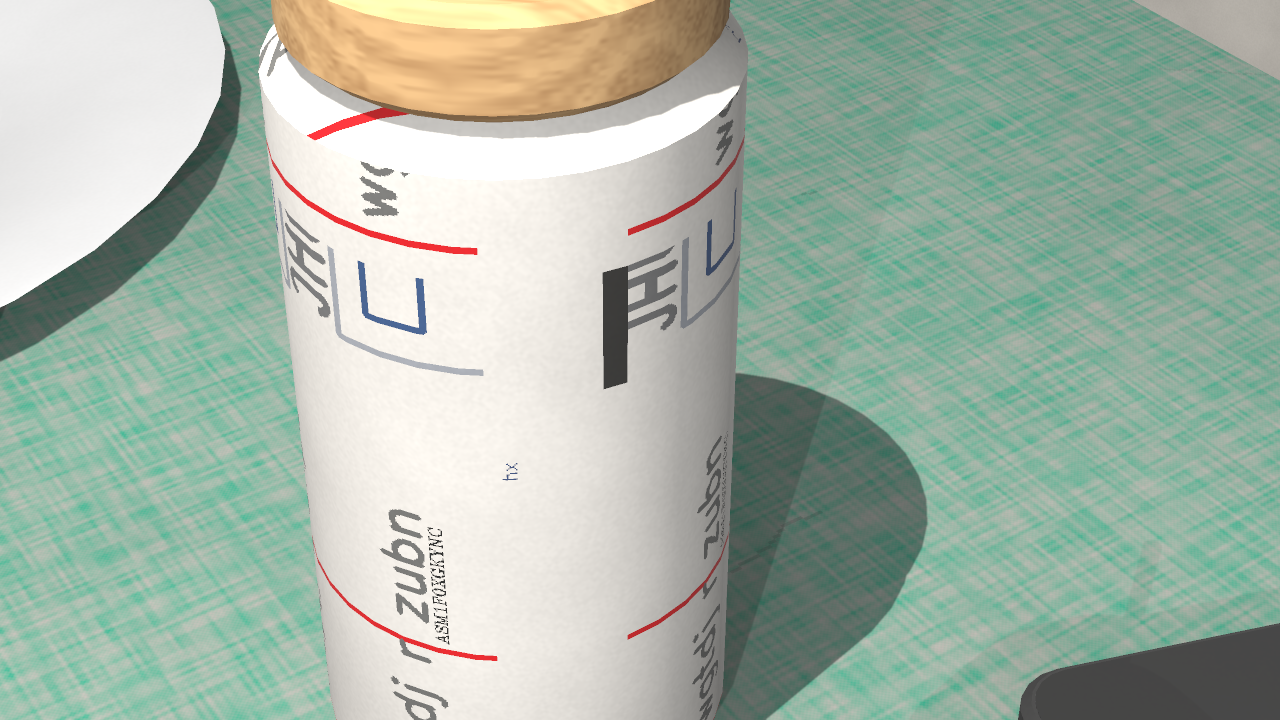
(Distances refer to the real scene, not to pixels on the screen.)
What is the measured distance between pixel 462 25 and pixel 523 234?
0.027 m

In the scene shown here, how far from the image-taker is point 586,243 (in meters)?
0.254

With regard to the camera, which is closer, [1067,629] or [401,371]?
[401,371]

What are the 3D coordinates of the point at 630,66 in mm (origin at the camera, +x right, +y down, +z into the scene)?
(-1, -33, 246)

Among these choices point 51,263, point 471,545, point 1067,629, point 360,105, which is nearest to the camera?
point 360,105

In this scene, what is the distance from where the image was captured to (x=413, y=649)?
29.6 centimetres

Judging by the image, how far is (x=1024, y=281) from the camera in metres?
0.431

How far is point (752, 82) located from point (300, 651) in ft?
0.658

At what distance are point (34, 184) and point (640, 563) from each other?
0.204 meters

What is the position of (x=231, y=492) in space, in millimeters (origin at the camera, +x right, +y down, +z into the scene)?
(-72, 23, 379)

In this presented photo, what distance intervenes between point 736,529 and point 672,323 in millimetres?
109

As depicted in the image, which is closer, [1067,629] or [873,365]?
[1067,629]

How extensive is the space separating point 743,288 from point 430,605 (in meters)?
0.156

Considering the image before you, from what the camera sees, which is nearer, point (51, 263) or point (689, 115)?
point (689, 115)

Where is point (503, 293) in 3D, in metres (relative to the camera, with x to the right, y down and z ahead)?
(-0.016, -0.008, 0.256)

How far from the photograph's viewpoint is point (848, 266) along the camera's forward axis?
1.428 ft

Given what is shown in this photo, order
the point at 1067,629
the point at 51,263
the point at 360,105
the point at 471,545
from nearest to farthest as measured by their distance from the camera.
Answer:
the point at 360,105
the point at 471,545
the point at 1067,629
the point at 51,263

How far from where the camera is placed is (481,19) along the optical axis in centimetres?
23.8

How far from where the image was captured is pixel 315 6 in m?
0.245

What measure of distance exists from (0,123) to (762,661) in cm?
22.5

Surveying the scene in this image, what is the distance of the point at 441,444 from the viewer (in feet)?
0.889

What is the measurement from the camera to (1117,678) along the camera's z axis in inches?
13.06

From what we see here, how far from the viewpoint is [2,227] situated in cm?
42.5
